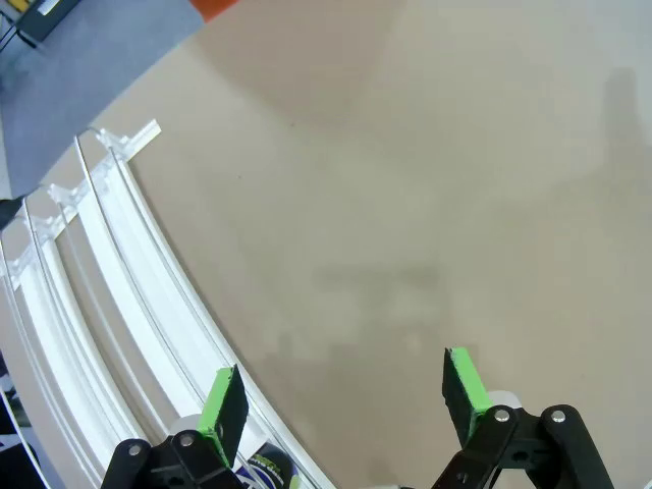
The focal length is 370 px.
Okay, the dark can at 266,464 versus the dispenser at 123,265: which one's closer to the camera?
the dark can

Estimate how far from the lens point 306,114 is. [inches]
10.6 in

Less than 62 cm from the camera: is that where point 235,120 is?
yes

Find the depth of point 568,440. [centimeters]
7.6 cm

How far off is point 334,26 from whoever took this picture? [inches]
11.0 in

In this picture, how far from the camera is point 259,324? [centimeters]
25.4 cm

